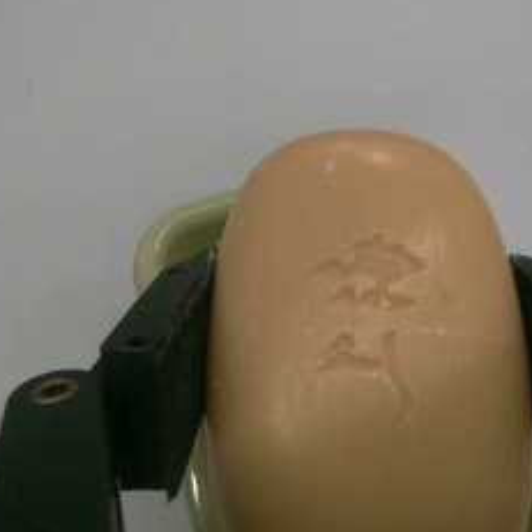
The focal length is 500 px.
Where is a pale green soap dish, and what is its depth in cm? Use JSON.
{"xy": [185, 233], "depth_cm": 14.2}
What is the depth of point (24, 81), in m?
0.214
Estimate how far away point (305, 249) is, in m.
0.082
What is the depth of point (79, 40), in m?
0.227
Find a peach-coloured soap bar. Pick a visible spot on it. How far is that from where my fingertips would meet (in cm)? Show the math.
Where the fingertips would meet: pixel (351, 296), depth ~ 11.4 cm
Peach-coloured soap bar: pixel (371, 404), depth ~ 7.1 cm
Forward = object depth - fingertip depth = 7.1 - 11.4 = -4.3 cm
Right of the fingertips ~ -0.1 cm
Down from the fingertips ~ 1.2 cm
Straight-line distance = sqrt(forward**2 + right**2 + down**2) = sqrt((-4.3)**2 + (-0.1)**2 + 1.2**2) = 4.5 cm
